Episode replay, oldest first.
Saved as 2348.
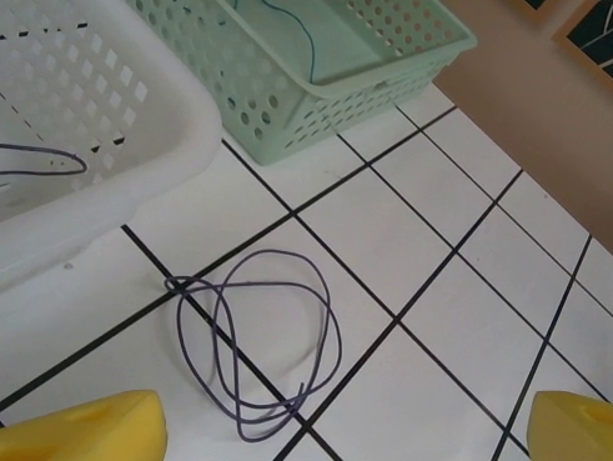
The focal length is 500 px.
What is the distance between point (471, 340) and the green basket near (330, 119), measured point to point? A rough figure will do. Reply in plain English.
roughly 0.19 metres
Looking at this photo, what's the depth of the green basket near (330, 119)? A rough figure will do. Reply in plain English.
Looks like 0.36 metres.
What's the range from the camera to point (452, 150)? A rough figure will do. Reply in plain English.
I'd say 0.48 metres.
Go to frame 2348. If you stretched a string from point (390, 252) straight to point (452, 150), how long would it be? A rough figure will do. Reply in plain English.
About 0.18 metres apart.
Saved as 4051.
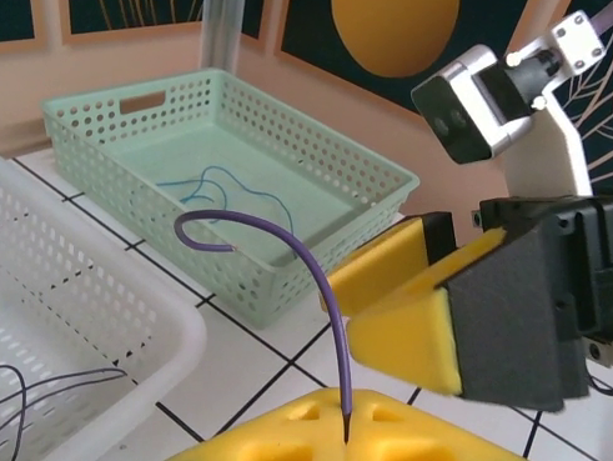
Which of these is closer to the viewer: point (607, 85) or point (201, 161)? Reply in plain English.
Point (607, 85) is closer.
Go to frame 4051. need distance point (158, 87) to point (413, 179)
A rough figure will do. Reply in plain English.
~0.33 metres
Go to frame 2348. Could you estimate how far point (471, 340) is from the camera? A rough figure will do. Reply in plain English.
About 0.34 metres.
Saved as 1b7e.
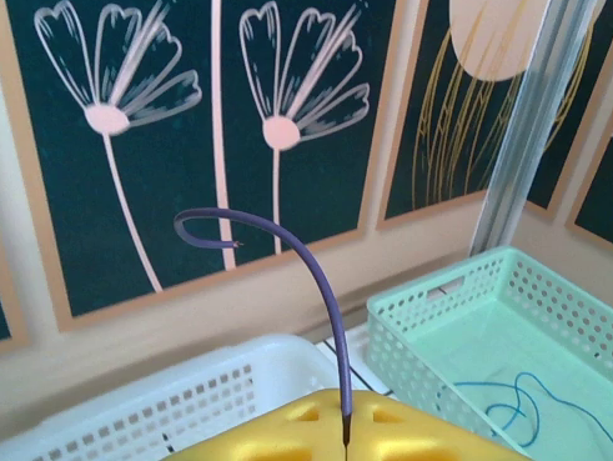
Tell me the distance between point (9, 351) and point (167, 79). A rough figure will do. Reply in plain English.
approx 0.24 metres
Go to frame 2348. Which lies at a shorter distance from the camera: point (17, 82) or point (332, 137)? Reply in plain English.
Going with point (17, 82).
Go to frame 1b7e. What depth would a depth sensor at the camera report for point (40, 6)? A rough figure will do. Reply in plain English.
About 0.30 metres.
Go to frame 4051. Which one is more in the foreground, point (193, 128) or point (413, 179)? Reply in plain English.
Point (413, 179).
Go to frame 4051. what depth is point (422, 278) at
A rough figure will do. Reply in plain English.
I'd say 0.16 metres.
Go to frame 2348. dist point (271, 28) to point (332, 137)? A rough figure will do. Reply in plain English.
About 0.13 metres.
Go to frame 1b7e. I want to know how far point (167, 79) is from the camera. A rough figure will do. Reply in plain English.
The depth is 0.36 metres.
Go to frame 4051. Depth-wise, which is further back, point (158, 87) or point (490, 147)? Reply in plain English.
Point (158, 87) sits farther back.
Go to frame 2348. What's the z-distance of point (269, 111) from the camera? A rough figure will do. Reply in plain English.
0.32 metres.
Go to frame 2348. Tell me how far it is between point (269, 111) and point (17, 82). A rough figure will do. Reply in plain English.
Straight line: 0.14 metres.
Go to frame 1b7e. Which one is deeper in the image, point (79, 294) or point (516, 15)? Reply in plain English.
The farther one is point (516, 15).
